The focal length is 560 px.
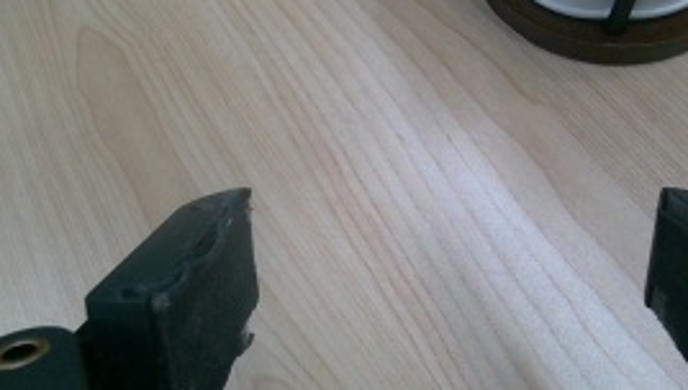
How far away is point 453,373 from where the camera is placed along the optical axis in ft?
0.533

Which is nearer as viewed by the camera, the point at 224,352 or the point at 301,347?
the point at 224,352

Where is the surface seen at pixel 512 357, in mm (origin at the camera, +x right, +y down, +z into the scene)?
(50, 48, 161)

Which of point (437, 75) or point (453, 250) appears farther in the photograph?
point (437, 75)

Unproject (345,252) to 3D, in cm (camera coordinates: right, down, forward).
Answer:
(0.1, 1.9, 18.5)

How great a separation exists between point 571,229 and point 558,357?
0.134ft

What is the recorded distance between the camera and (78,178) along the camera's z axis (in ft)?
0.721

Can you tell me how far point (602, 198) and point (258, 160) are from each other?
121 millimetres

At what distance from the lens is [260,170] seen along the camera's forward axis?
0.205 meters

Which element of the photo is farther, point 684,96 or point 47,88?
point 47,88

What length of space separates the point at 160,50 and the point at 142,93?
0.021 metres

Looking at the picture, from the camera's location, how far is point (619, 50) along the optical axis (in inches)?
7.33

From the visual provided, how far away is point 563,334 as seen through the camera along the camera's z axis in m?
0.160

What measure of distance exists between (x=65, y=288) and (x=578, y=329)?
16.9cm

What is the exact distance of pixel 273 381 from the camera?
0.173 meters

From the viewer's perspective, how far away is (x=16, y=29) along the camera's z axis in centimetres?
26.0

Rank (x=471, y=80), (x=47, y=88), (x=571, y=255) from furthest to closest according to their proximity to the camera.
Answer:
1. (x=47, y=88)
2. (x=471, y=80)
3. (x=571, y=255)

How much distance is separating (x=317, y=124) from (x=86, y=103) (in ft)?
0.317

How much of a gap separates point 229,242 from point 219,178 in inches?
4.86

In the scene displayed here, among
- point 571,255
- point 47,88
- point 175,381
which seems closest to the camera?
point 175,381

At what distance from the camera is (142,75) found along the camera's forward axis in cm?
23.5

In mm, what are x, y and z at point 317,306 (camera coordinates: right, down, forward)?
(-8, 36, 180)

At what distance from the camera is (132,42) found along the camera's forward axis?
0.244 meters
